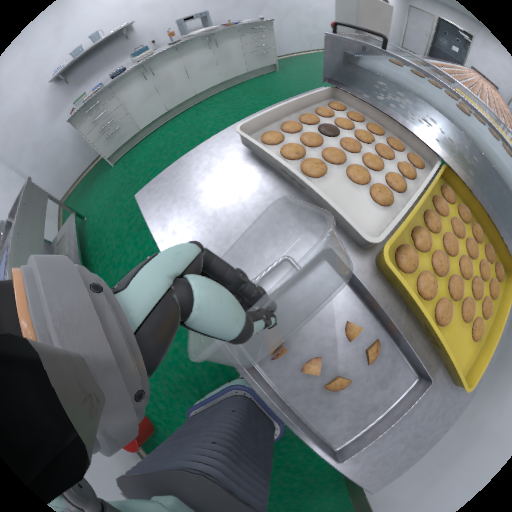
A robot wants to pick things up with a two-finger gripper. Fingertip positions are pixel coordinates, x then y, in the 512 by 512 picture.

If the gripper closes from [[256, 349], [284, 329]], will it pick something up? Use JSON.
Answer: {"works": false, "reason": "misses"}

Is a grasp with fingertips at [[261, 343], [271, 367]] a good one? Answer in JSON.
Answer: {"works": false, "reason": "slips"}

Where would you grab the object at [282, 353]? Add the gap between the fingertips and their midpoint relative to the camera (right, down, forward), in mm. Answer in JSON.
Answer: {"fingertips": [[264, 363], [294, 341]], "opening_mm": 66, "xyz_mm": [41, 169, 312]}

